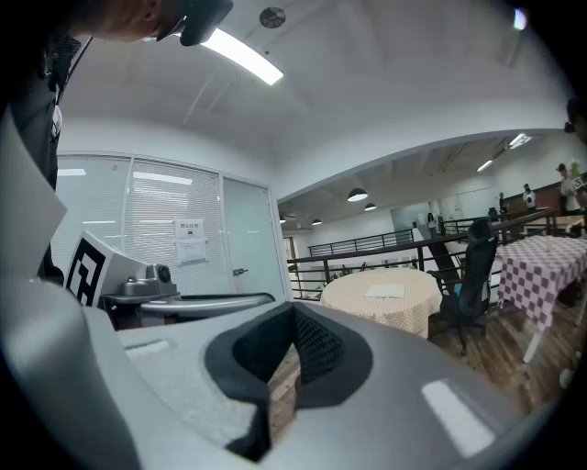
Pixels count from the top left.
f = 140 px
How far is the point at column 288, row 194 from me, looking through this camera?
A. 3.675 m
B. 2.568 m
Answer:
B
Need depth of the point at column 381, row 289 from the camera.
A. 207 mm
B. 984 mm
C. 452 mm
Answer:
B
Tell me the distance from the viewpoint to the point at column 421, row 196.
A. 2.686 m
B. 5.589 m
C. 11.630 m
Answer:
B
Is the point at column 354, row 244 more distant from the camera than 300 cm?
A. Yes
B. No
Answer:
A
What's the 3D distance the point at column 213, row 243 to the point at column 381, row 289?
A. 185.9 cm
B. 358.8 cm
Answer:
A
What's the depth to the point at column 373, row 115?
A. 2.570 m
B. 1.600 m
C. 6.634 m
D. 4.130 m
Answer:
B
